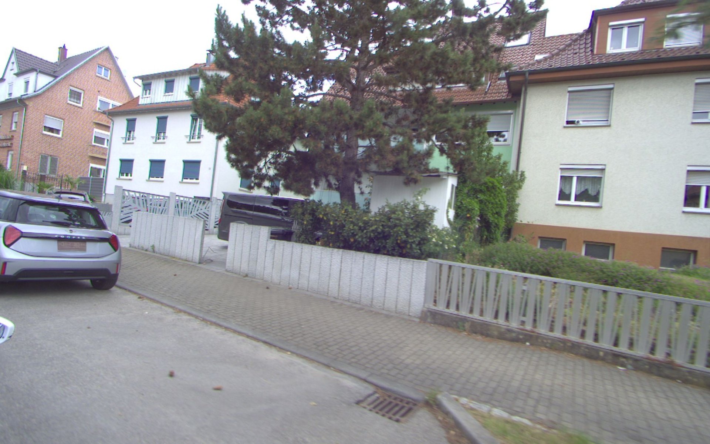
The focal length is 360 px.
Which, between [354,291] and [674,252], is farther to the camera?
[674,252]

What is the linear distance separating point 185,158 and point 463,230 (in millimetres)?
20402

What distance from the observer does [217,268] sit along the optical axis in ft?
30.7

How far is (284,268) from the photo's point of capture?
8.15 meters

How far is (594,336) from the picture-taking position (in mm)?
5239

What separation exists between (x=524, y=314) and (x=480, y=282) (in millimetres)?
792

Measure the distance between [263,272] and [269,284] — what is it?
47cm

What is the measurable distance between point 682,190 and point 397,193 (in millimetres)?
10527

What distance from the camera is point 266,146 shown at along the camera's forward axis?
809 cm

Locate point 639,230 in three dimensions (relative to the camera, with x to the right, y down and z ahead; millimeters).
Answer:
(9885, -57, 12756)

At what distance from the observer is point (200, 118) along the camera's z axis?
324 inches

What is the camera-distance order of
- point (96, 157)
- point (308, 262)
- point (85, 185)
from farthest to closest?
point (96, 157) → point (85, 185) → point (308, 262)

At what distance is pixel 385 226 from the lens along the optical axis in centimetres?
769

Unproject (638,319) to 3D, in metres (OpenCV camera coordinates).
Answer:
(3.86, 1.16, 5.00)

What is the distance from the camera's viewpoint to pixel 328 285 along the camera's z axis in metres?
7.53

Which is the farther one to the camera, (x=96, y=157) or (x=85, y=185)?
(x=96, y=157)

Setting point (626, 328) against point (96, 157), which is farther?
point (96, 157)

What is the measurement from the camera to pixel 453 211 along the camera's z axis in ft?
29.2

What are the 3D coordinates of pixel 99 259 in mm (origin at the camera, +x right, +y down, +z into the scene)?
(-4033, 415, 5729)

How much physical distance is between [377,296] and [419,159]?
10.4 ft

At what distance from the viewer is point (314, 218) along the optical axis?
8498mm

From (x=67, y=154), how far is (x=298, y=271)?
33.7 metres

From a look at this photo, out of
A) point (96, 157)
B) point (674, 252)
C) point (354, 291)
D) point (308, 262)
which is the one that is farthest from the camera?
point (96, 157)
